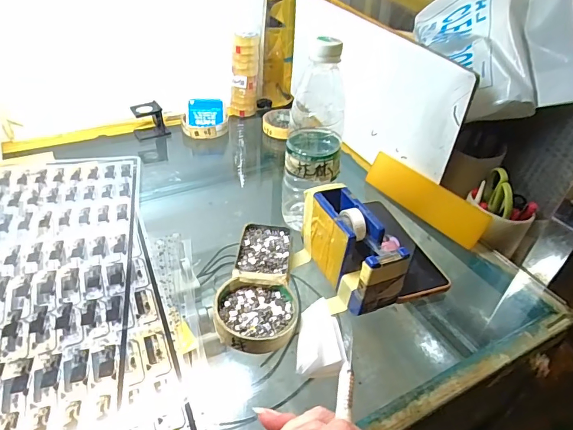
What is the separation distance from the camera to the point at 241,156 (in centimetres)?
86.9

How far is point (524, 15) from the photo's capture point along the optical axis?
0.515 m

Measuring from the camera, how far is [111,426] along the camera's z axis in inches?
12.12

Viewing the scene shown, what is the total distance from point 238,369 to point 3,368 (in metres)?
0.200

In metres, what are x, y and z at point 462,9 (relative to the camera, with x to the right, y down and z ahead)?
(0.237, -0.277, 0.560)

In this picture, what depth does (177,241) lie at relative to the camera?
1.598 ft

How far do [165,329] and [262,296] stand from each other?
0.337 feet

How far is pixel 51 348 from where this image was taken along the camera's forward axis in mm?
361

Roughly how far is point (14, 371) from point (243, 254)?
0.241 metres

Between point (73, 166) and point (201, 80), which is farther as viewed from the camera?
point (201, 80)

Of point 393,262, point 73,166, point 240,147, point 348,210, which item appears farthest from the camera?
point 240,147

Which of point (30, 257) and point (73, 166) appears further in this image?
point (73, 166)

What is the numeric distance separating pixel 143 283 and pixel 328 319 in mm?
199

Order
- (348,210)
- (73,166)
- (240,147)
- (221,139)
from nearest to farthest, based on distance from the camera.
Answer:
1. (348,210)
2. (73,166)
3. (221,139)
4. (240,147)

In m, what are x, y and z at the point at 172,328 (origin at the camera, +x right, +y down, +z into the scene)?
(-0.109, 0.108, 0.386)

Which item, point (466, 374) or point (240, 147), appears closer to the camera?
point (466, 374)

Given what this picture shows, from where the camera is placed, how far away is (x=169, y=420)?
1.037ft

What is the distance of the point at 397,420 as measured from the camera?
346 mm

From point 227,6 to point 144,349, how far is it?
66.1 centimetres

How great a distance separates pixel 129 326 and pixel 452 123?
0.437 metres

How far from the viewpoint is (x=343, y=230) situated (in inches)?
16.19

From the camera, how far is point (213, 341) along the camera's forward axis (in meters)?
0.385

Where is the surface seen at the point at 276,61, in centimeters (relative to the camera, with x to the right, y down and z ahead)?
(-2.2, -32.0, 85.2)
